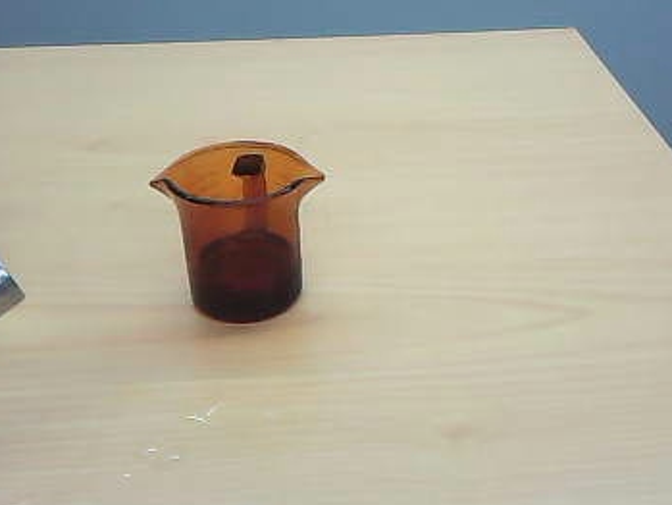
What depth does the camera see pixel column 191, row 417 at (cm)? Roughly 33.1 cm.
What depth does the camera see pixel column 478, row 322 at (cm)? Roughly 37.4 cm.
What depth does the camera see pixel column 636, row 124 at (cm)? Roughly 54.1 cm.
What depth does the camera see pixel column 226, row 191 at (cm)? Roughly 38.0 cm.
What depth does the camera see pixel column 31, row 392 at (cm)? Roughly 34.7 cm.
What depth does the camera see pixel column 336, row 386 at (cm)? Roughly 34.3 cm.
